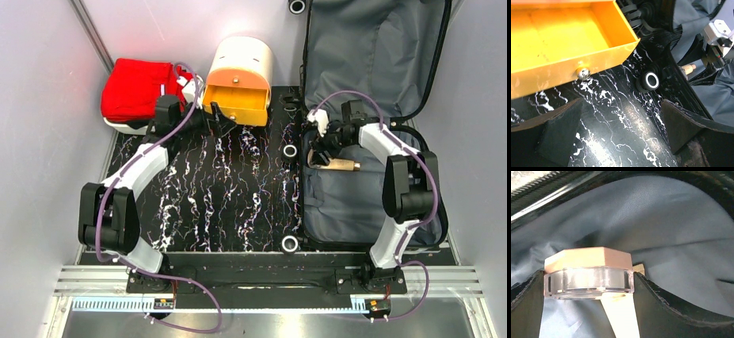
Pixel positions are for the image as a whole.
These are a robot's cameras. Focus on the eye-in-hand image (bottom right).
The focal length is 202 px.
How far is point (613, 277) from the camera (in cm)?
12.5
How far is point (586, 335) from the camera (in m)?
0.197
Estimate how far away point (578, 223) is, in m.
0.149
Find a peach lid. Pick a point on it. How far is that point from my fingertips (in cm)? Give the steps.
Where the fingertips would meet: pixel (591, 277), depth ≈ 14.9 cm
Peach lid: pixel (589, 264), depth ≈ 12.5 cm
Ahead = object depth - fingertip depth = 12.5 - 14.9 = -2.4 cm
Right of the fingertips ≈ -0.1 cm
Down from the fingertips ≈ -1.1 cm
Straight-line distance = √(ahead² + right² + down²) = √((-2.4)² + (-0.1)² + (-1.1)²) = 2.6 cm
